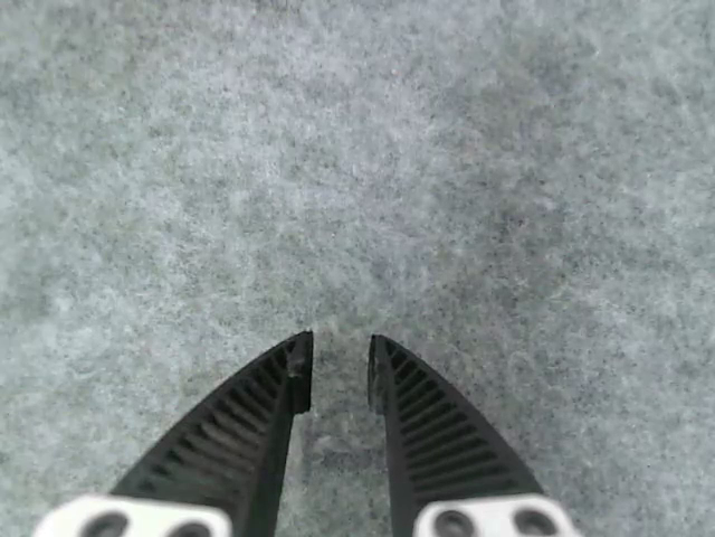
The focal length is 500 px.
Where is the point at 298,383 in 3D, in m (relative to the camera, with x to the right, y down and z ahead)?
(-0.015, 0.025, 0.109)

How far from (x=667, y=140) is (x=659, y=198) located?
18 mm

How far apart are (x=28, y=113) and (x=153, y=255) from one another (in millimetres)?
51

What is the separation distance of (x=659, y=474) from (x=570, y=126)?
0.333ft

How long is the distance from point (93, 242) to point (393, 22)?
0.104 metres

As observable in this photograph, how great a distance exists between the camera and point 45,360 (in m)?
0.130

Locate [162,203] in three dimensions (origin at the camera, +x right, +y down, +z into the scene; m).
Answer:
(-0.056, -0.018, 0.137)

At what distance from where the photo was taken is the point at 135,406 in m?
0.131

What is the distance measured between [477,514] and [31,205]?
13.2 centimetres

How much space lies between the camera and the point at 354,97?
144 mm

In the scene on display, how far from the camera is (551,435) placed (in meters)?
0.139

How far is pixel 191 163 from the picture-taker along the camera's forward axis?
0.139m

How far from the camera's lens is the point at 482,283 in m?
0.141

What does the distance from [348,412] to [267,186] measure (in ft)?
0.215

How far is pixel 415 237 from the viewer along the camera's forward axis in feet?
0.464

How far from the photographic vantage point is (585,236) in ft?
0.475

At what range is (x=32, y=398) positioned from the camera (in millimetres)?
129

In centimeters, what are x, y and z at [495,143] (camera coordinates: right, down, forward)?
(3.7, -3.6, 14.5)
